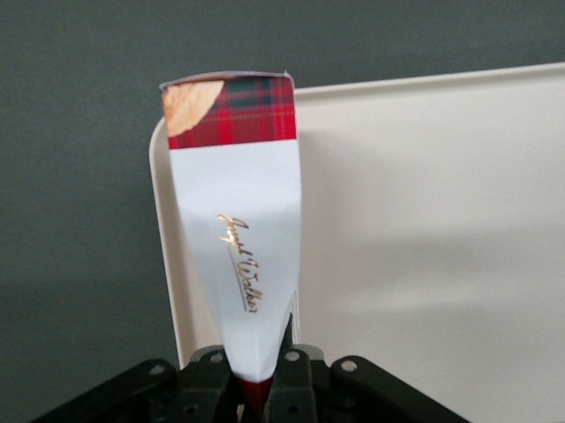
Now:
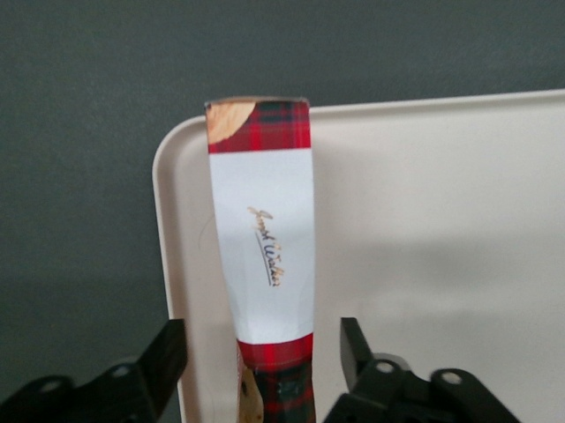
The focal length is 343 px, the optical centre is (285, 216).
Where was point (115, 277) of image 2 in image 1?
[117, 255]
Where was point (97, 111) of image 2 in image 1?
[96, 98]
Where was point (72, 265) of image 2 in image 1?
[77, 245]
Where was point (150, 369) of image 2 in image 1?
on the gripper
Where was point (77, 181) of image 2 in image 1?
[79, 165]
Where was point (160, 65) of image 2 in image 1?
[154, 53]
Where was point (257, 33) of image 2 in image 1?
[245, 19]
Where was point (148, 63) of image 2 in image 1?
[143, 51]
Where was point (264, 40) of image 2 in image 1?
[252, 27]
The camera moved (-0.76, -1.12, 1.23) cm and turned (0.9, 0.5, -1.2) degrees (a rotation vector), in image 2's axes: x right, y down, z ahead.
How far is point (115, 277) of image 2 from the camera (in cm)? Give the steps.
Match in image 1: (117, 255)
Lens distortion: small
Corrected for the turn = (117, 255) rotated by (-0.9, -0.5, 1.2) degrees = (112, 257)
Disparity in y = 257 - 277 = -20 px
Pixels from centre = 257 - 216 = 41 px
Depth = (focal length · move down - pixels from centre · move ahead) / disparity = (343 · (-1.12) - 41 · 1.23) / (-20) = (-384.16 - 50.43) / (-20) = -434.59 / (-20) = 21.7 cm
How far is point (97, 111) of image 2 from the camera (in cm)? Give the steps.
Match in image 1: (96, 98)
Lens distortion: small
Corrected for the turn = (96, 98) rotated by (-0.9, -0.5, 1.2) degrees = (96, 99)
Disparity in y = 99 - 111 = -12 px
Pixels from centre = 99 - 216 = -117 px
Depth = (focal length · move down - pixels from centre · move ahead) / disparity = (343 · (-1.12) - (-117) · 1.23) / (-12) = (-384.16 - (-143.91)) / (-12) = -240.25 / (-12) = 20.0 cm
